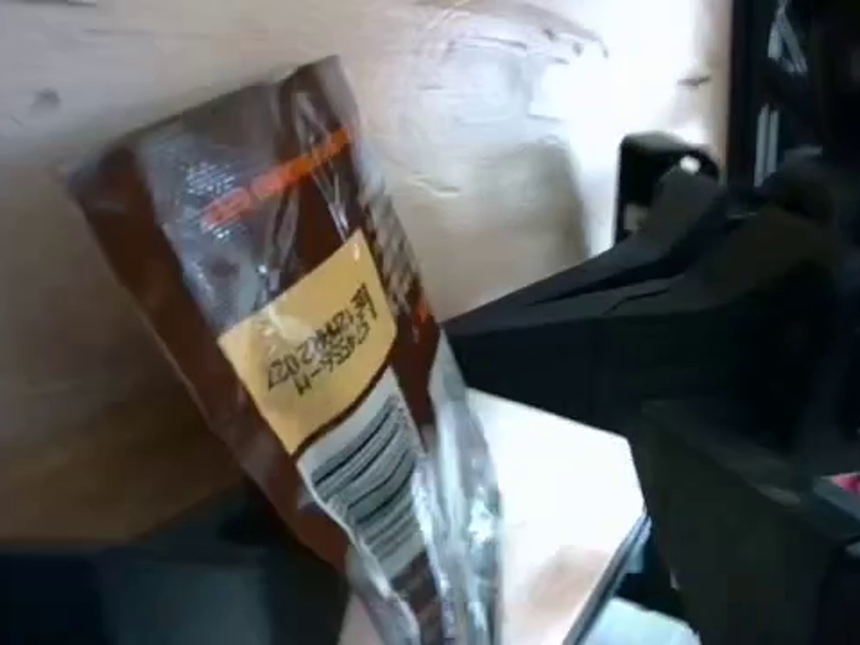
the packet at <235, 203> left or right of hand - Left.
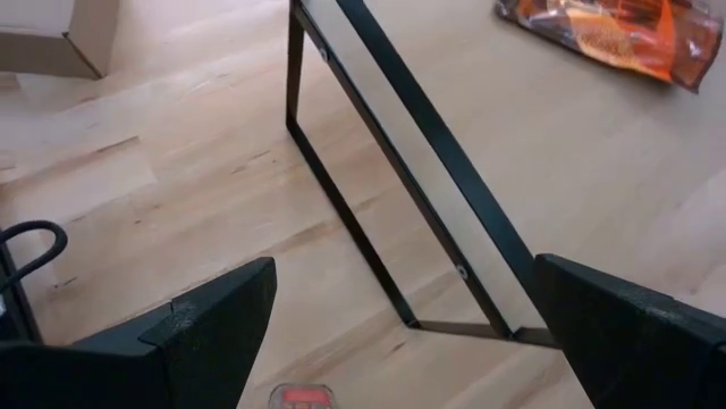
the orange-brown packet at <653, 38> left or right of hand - Right.
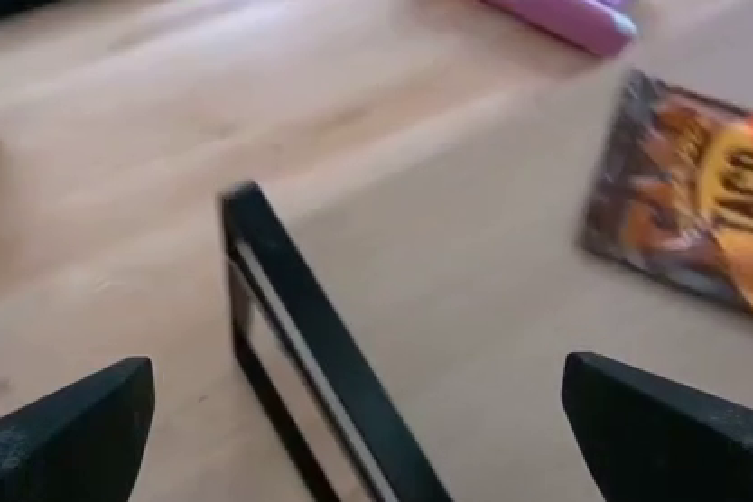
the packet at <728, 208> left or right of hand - Right.
